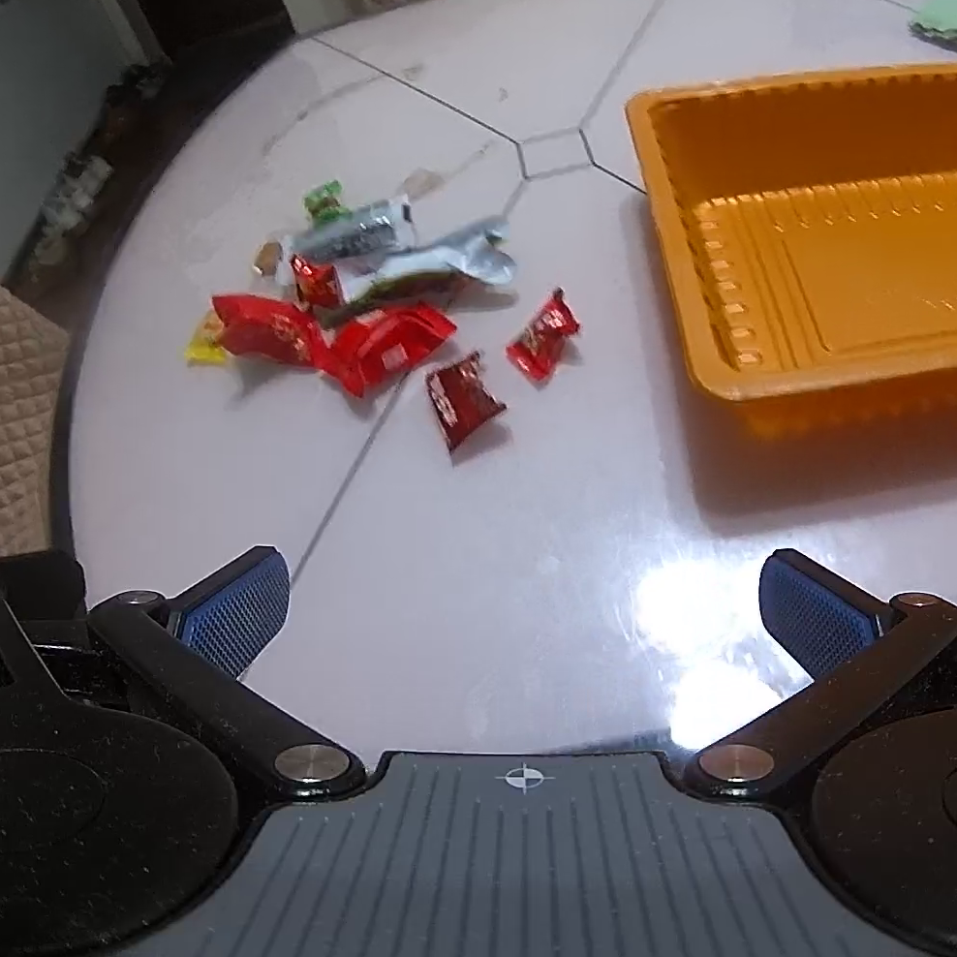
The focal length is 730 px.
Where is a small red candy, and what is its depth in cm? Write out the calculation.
Location: (377, 346)
Edges: (330, 373), (439, 311)
Size in pixels = √((439 − 330)² + (373 − 311)²) = 125 px
Actual size ≈ 6.7 cm
Depth = focal length × actual size / size in pixels = 730 × 6.7 / 125 = 39.1 cm
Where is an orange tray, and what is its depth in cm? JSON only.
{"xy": [872, 241], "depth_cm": 36.5}
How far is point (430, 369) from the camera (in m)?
0.378
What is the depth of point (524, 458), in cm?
33.3
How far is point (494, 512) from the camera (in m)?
0.319
